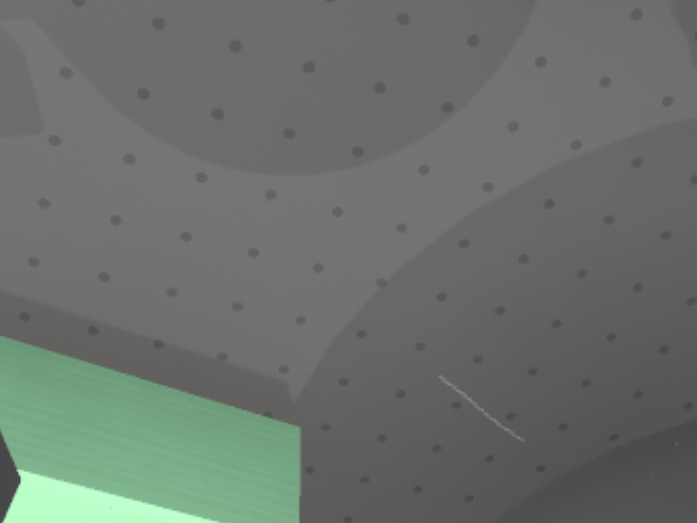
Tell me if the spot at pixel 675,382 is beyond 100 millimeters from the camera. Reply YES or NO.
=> YES
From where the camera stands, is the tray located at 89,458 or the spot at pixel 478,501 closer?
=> The tray located at 89,458 sits closer.
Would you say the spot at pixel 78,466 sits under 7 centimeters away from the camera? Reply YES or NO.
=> NO
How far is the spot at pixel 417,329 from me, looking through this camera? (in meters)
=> Looks like 0.174 meters.
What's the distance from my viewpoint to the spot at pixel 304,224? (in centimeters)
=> It's about 16.1 centimeters away.
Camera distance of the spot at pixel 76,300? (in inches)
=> The depth is 6.6 inches.
